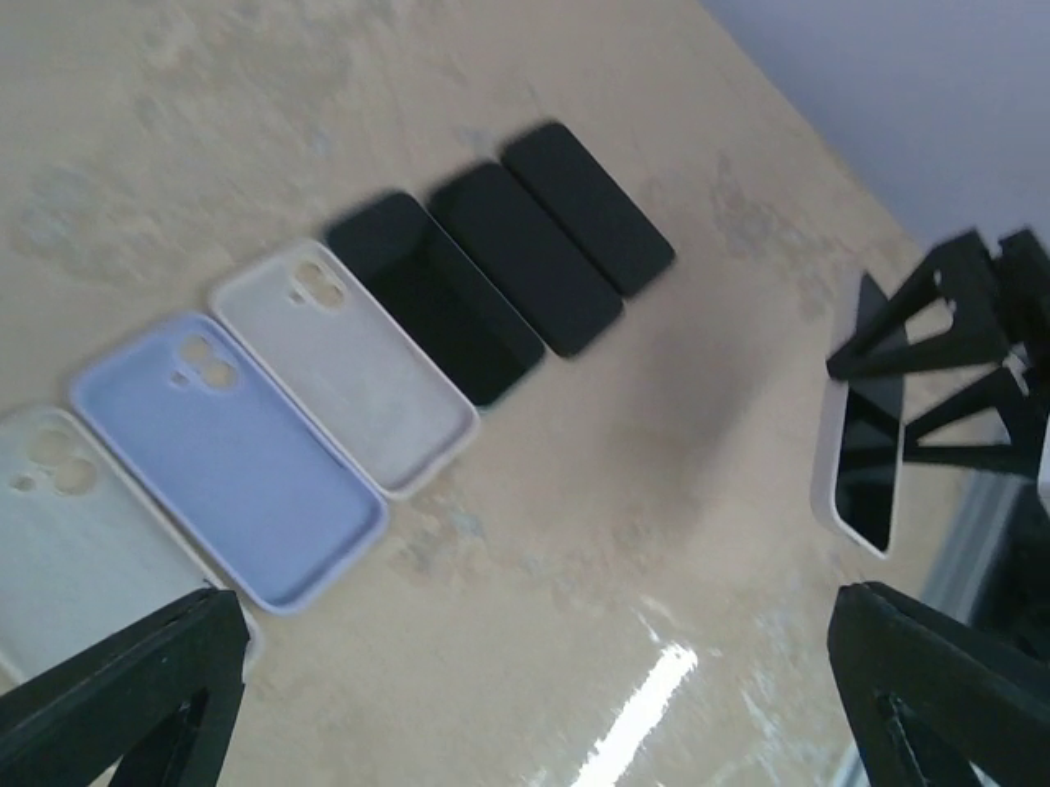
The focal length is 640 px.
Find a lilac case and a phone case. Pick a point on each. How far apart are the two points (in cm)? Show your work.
Lilac case: at (199, 422), depth ≈ 31.5 cm
Phone case: at (307, 320), depth ≈ 35.8 cm
Gap across the image ≈ 6.8 cm
Depth gap = 35.8 - 31.5 = 4.3 cm
Straight-line distance = sqrt(gap across the image^2 + depth gap^2) = sqrt(6.8^2 + 4.3^2) = 8.0 cm
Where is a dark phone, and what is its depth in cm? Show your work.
Position in the image: (388, 241)
Opposite edges: (360, 210), (516, 380)
Size in the image = sqrt((516 - 360)^2 + (380 - 210)^2) = 231 px
Actual size ≈ 14.2 cm
Depth = focal length * actual size / size in the image = 640 * 14.2 / 231 = 39.3 cm
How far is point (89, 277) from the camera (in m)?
0.324
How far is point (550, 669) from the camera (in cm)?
34.4
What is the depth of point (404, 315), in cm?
38.0
